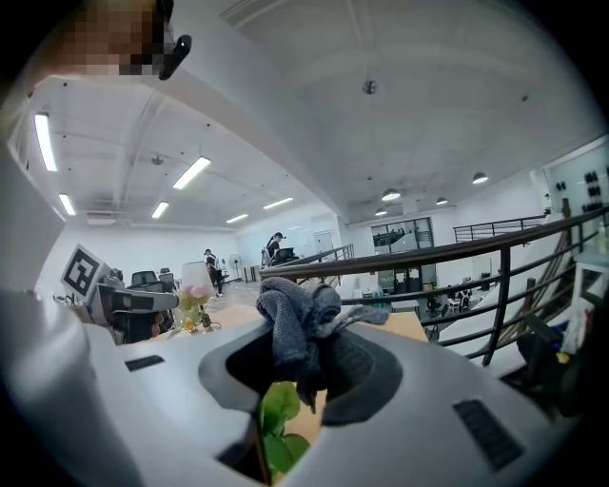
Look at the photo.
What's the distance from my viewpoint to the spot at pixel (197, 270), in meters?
0.542m

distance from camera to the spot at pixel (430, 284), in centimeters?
518.8cm

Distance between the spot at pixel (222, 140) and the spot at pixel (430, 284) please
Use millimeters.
8810mm

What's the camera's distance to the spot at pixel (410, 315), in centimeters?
51.1cm

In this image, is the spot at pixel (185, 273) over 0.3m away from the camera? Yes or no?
yes

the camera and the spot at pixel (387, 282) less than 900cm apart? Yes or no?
yes

